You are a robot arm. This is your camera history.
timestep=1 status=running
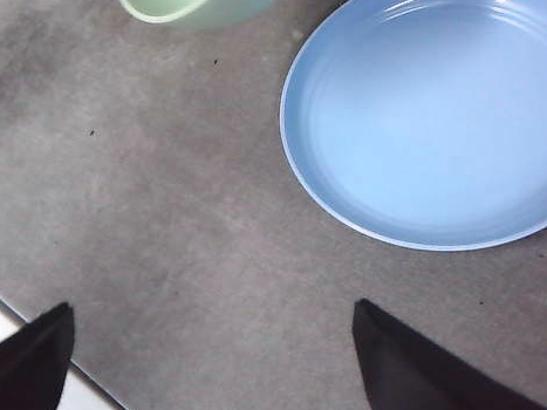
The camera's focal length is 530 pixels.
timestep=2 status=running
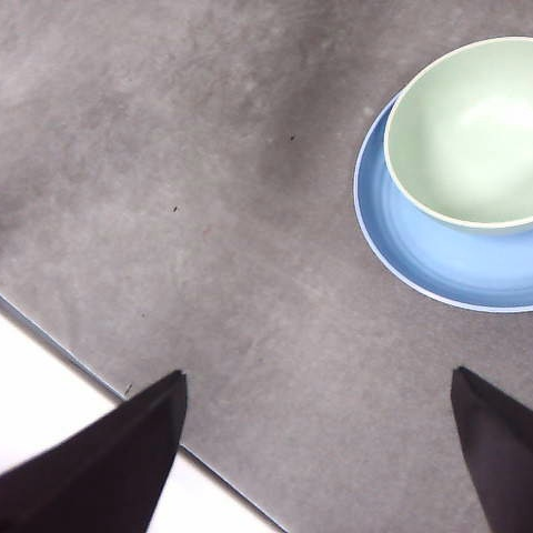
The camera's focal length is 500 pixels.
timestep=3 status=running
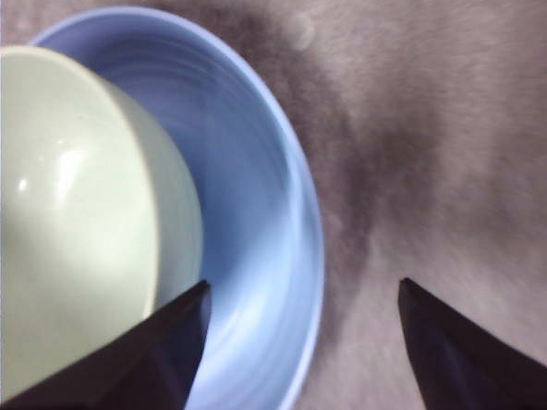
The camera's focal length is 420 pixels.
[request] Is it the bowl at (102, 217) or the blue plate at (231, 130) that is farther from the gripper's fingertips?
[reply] the bowl
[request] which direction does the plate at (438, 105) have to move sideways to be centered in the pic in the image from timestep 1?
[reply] left
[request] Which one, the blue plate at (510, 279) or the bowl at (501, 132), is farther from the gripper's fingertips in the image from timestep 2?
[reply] the bowl
